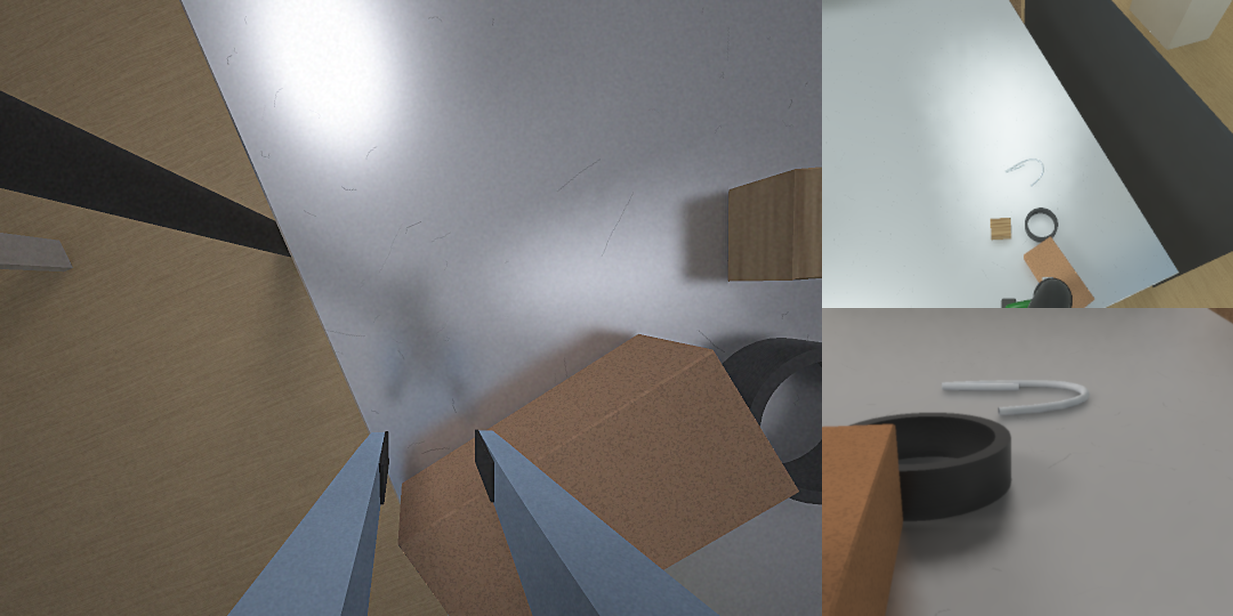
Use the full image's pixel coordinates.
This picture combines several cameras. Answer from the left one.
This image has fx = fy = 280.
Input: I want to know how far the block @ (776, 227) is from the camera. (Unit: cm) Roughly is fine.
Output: 15 centimeters.
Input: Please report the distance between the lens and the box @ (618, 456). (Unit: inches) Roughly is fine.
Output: 5 inches.
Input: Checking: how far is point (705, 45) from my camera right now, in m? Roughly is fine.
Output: 0.16 meters.
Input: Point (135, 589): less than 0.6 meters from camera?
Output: Nope.
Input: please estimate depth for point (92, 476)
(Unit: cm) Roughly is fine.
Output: 99 centimeters.
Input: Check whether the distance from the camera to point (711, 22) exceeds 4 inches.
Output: Yep.
